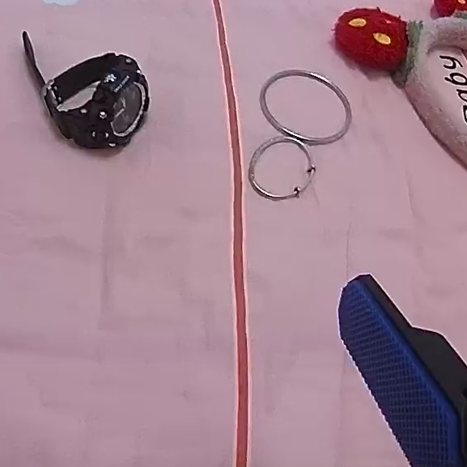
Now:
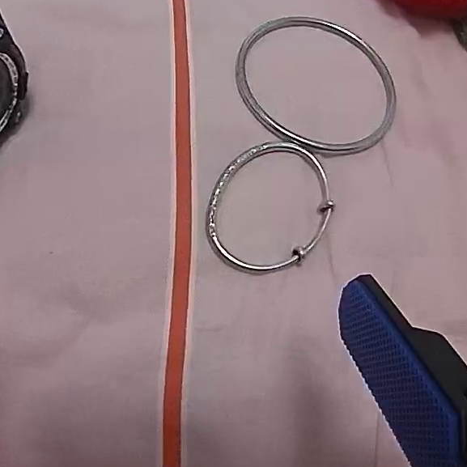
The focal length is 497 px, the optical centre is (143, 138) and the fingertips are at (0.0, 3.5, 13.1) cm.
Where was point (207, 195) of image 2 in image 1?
[248, 162]
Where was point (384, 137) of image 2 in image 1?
[344, 135]
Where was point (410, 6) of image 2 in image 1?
[362, 61]
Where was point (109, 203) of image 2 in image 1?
[197, 167]
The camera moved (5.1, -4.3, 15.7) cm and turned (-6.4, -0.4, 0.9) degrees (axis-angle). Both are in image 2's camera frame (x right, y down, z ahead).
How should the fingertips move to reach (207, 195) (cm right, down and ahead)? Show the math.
In image 1: (248, 162)
Lens distortion: small
Without the rotation = (248, 162) rotated by (6.4, 0.4, -0.9) degrees = (252, 105)
Shift in y = 105 - 195 = -90 px
Pixels from centre = 105 - 138 = -33 px
Depth = (focal length * move down - pixels from centre * move ahead) / shift = (497 * (-4.3) - (-33) * 15.7) / (-90) = (-2137.1 - (-518.1)) / (-90) = -1619 / (-90) = 18.0 cm
Right of the camera = (x - centre x) * depth / focal length = (207 - 143) * 18.0 / 497 = 2.3 cm
Down from the camera = (y - centre y) * depth / focal length = (195 - 138) * 18.0 / 497 = 2.1 cm
From the fingertips = (right, down, depth) - fingertips = (2.3, 2.1, 18.0) - (0.0, 3.5, 13.1) = (2.3, -1.4, 4.9) cm
Between the fingers? no
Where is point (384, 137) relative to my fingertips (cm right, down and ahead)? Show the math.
In image 1: (344, 135)
Lens distortion: noticeable, but triangulation still works here
Without the rotation = (344, 135) rotated by (6.4, 0.4, -0.9) degrees = (349, 76)
Shift in y = 76 - 137 = -61 px
Pixels from centre = 76 - 138 = -62 px
Depth = (focal length * move down - pixels from centre * move ahead) / shift = (497 * (-4.3) - (-62) * 15.7) / (-61) = (-2137.1 - (-973.4)) / (-61) = -1163.7 / (-61) = 19.1 cm
Right of the camera: about 10.0 cm
Down from the camera: about 0.0 cm
From the fingertips = (right, down, depth) - fingertips = (10.0, 0.0, 19.1) - (0.0, 3.5, 13.1) = (10.0, -3.5, 6.0) cm
Between the fingers? no
